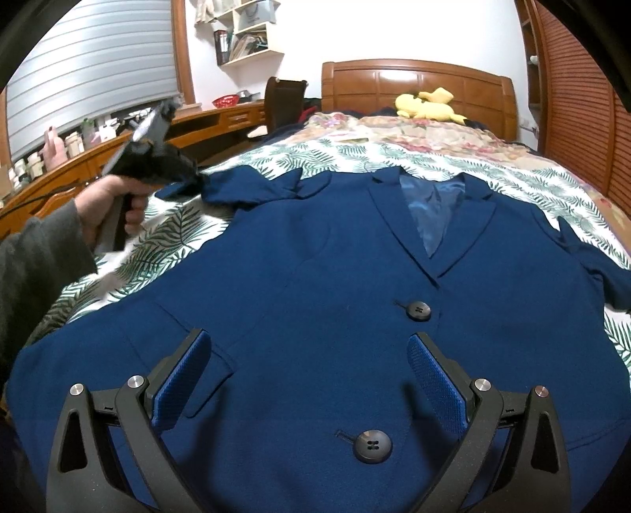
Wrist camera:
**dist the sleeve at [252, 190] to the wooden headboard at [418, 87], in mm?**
1611 mm

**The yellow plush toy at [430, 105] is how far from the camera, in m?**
1.141 m

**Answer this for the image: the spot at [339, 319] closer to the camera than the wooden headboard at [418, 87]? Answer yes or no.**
Yes

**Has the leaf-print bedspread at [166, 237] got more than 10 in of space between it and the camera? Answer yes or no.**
Yes

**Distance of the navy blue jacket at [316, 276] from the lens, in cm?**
21.0 cm

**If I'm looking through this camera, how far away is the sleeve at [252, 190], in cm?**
36.1 cm

